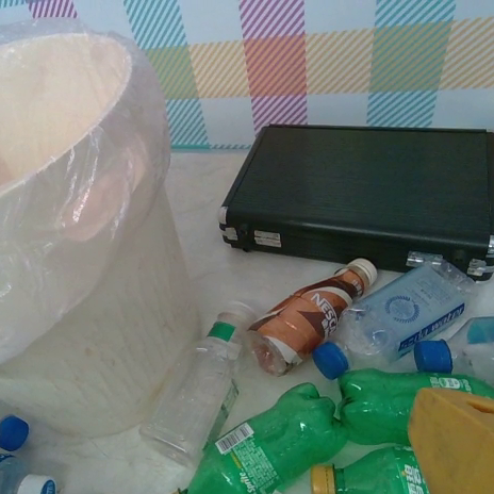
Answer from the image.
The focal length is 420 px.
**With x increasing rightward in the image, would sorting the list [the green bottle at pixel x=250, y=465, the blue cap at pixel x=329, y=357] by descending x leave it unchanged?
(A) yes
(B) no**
B

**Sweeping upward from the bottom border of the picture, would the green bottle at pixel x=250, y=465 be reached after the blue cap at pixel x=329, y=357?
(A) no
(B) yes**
A

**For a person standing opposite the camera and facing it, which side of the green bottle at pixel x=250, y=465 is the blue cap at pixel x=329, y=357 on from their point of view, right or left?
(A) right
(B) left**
B

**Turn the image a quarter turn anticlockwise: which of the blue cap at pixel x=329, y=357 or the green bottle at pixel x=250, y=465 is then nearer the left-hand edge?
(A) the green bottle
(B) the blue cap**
B

